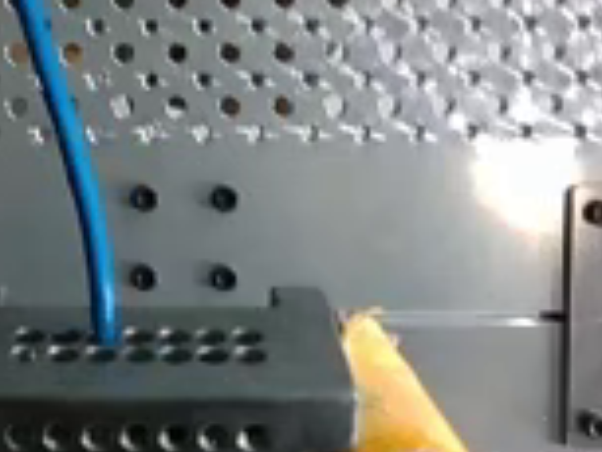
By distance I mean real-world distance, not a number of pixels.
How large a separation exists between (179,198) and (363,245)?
0.238ft

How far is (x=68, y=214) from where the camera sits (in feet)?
1.44

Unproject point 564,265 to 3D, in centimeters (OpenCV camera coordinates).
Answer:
(9.8, 1.5, 47.1)

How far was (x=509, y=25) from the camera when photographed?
0.46 m

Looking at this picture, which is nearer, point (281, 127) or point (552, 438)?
point (281, 127)

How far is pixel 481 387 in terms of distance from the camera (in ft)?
1.55

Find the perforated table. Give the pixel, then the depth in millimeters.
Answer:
(541, 155), 465 millimeters

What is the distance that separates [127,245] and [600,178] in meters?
0.18

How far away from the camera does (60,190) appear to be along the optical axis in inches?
17.25

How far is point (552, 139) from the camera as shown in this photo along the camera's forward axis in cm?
46.5

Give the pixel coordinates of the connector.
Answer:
(135, 375)

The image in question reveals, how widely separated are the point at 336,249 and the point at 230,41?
8.9cm

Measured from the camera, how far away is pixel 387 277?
1.512ft

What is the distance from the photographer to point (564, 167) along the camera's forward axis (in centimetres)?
46.7

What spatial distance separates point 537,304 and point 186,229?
13.6 centimetres

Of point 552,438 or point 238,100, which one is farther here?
point 552,438

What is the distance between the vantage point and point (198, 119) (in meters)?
0.44

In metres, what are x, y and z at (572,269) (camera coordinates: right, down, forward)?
(0.100, 0.016, 0.468)
